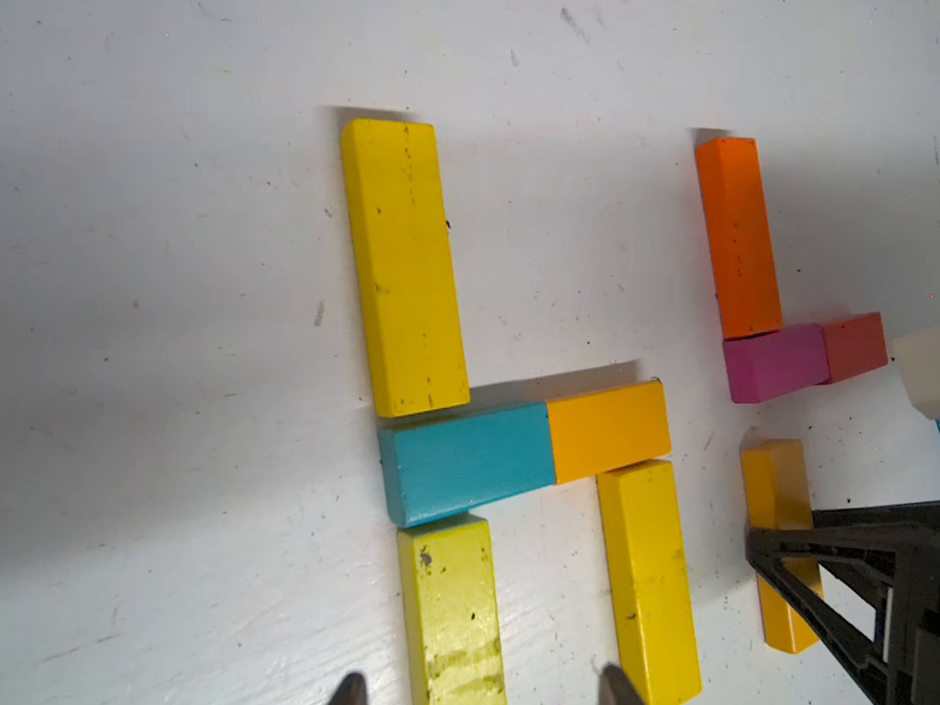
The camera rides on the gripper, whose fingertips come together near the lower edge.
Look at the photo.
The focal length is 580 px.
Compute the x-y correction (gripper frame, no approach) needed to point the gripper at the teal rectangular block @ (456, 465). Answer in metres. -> The gripper should go 0.007 metres to the left and 0.025 metres down.
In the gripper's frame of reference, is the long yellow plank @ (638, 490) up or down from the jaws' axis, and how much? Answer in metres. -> In the tool frame, the vertical correction needed to align with the long yellow plank @ (638, 490) is 0.056 metres down.
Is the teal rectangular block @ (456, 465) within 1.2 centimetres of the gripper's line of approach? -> No.
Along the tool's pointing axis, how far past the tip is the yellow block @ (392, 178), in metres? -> About 0.131 metres, forward only.
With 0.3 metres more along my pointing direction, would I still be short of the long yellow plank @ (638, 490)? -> No.
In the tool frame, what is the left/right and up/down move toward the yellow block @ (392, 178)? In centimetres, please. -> The alignment correction needed for the yellow block @ (392, 178) in the gripper frame is 2.8 centimetres to the left and 5.4 centimetres up.
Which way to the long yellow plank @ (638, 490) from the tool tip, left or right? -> Hmm, right.
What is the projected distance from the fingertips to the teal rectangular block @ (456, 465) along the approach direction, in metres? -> 0.095 metres or so.
